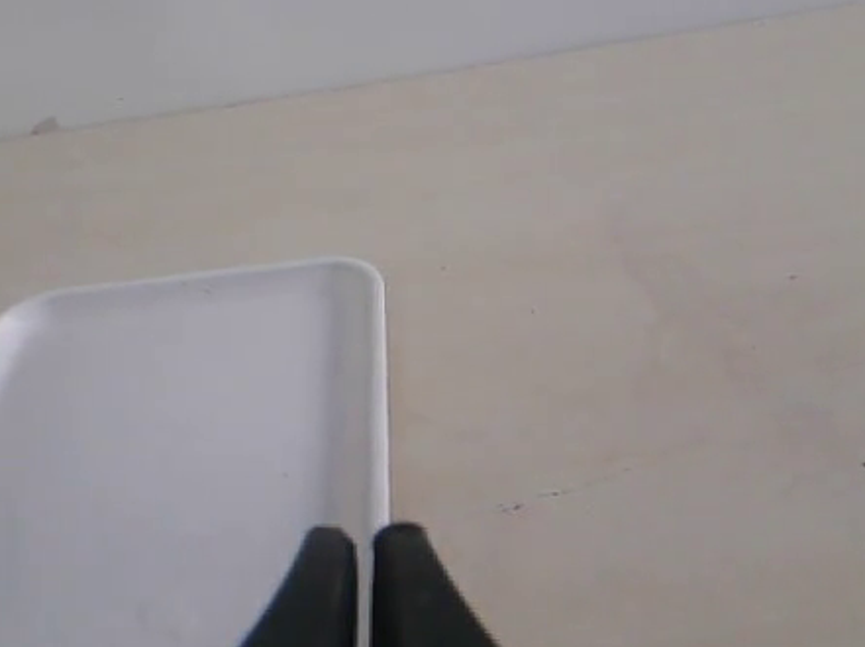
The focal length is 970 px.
[INFO] fingertips to the tray at (x=142, y=497) along approach axis: 24.0 centimetres.
[INFO] the tray at (x=142, y=497) sideways distance from gripper: Left 8.8 centimetres.
